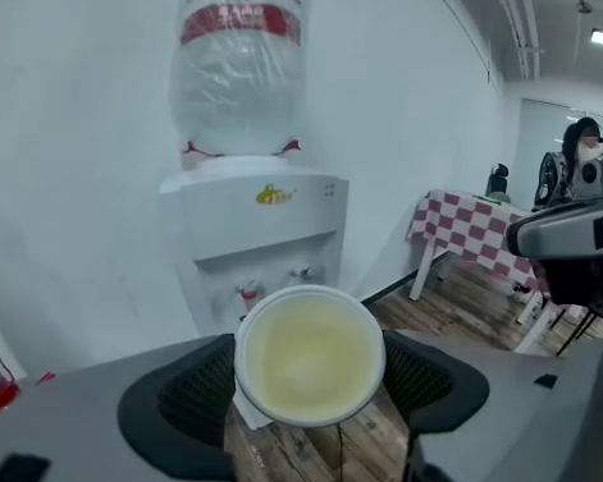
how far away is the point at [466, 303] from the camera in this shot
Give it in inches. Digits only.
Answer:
44.0
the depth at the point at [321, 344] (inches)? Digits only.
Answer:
3.9
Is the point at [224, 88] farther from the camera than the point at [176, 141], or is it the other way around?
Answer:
point at [176, 141]
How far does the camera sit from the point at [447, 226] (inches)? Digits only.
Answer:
35.0
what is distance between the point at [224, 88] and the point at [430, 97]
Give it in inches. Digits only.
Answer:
43.3
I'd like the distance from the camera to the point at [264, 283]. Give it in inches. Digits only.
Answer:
13.0
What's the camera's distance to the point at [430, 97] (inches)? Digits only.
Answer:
29.9
